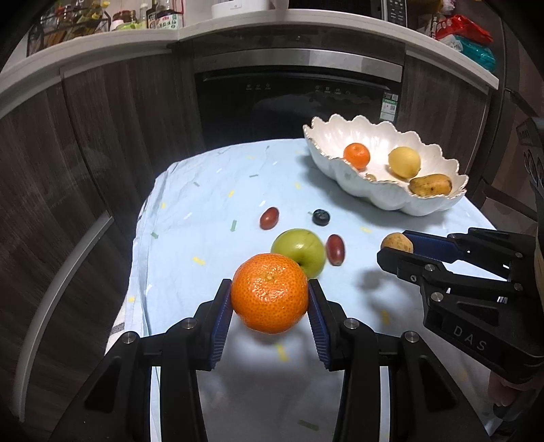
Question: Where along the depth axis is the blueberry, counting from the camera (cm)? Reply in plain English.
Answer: I'd estimate 23.6 centimetres.

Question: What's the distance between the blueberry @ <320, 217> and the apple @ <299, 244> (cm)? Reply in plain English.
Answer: My estimate is 8.5 centimetres.

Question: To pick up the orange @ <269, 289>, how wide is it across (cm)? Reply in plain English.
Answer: Probably around 3.9 centimetres.

